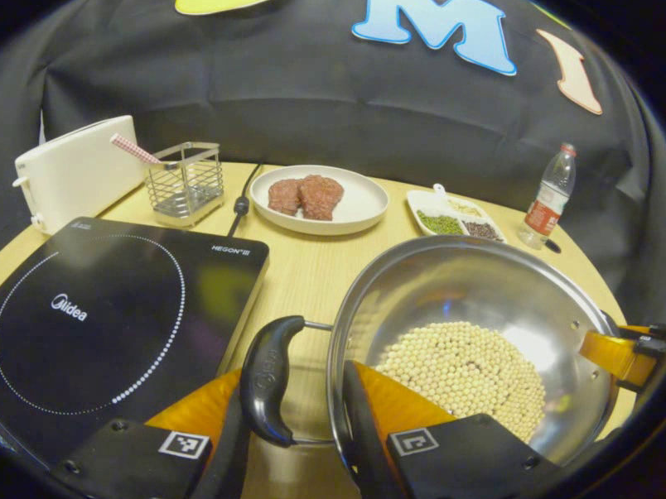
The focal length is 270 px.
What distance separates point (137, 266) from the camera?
0.594 ft

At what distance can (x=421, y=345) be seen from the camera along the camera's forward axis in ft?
0.689

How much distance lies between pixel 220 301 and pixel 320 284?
0.124 meters

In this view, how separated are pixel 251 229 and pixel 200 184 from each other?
11.2 centimetres

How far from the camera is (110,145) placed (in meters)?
0.300

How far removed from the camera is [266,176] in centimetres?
42.7

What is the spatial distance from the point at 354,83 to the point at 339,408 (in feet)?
1.820

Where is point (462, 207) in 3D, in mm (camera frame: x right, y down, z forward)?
(251, -91, 461)

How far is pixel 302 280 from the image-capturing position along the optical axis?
28.1 centimetres

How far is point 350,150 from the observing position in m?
0.514

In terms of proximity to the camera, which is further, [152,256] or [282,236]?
[282,236]

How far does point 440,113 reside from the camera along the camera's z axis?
434 millimetres

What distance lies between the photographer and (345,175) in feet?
1.555

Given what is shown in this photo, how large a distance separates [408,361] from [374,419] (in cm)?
12.4

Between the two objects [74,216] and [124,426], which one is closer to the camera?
[124,426]

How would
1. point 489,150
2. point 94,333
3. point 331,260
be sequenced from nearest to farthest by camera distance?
point 94,333 → point 331,260 → point 489,150

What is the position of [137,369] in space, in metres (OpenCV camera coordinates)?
(-0.116, 0.084, 0.113)

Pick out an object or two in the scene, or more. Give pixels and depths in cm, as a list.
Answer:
- induction cooktop [97,325]: 12.6 cm
- pot [469,284]: 23.5 cm
